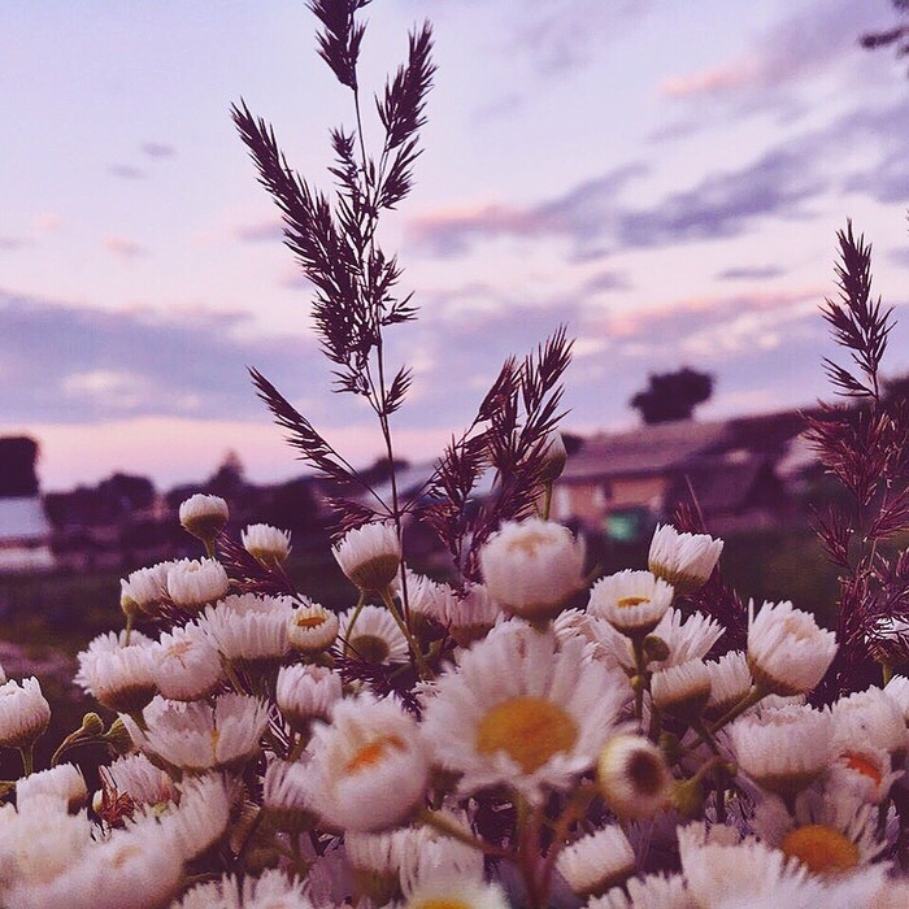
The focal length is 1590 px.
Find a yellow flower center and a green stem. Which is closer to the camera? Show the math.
Yellow flower center: at (526, 731), depth ≈ 15.5 cm
Green stem: at (408, 635), depth ≈ 19.8 cm
Depths: 15.5 < 19.8
Closer: yellow flower center
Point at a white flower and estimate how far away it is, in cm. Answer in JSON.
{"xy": [522, 712], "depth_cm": 15.6}
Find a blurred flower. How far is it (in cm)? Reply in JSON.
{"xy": [533, 568], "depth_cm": 15.1}
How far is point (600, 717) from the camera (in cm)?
15.1
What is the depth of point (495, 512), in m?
0.189
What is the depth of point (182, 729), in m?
0.181
